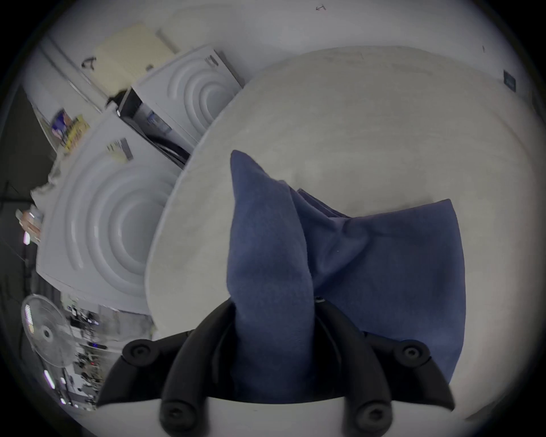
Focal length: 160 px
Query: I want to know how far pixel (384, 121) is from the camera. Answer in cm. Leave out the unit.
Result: 18.4
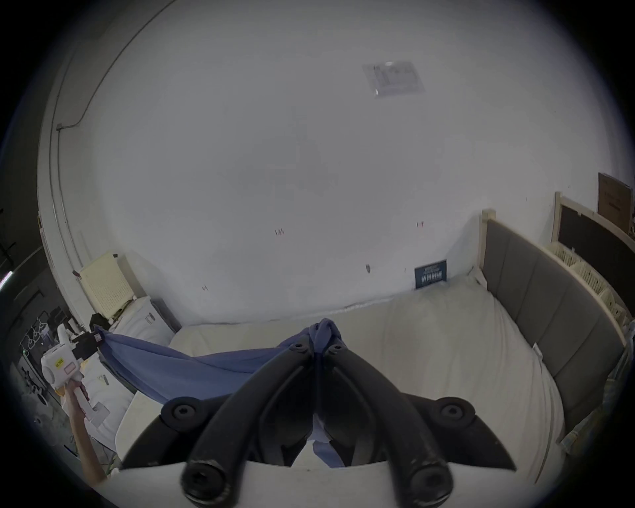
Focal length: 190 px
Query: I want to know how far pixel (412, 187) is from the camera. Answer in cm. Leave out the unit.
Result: 71.2
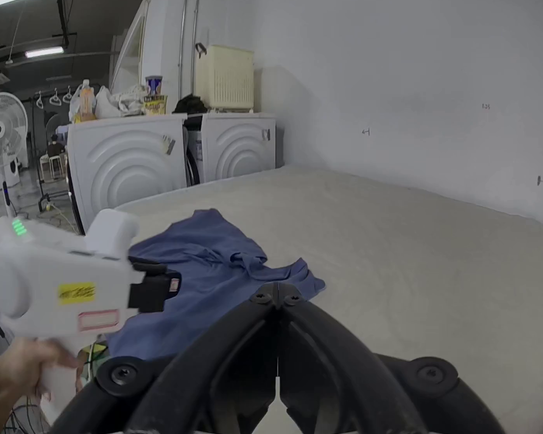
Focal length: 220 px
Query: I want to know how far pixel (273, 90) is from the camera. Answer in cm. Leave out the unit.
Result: 149.9
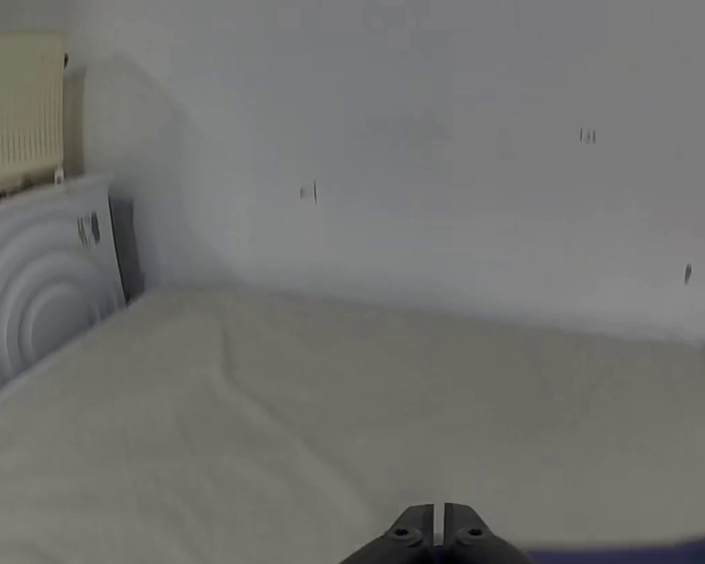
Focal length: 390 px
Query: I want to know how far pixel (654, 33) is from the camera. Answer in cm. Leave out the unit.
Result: 60.8
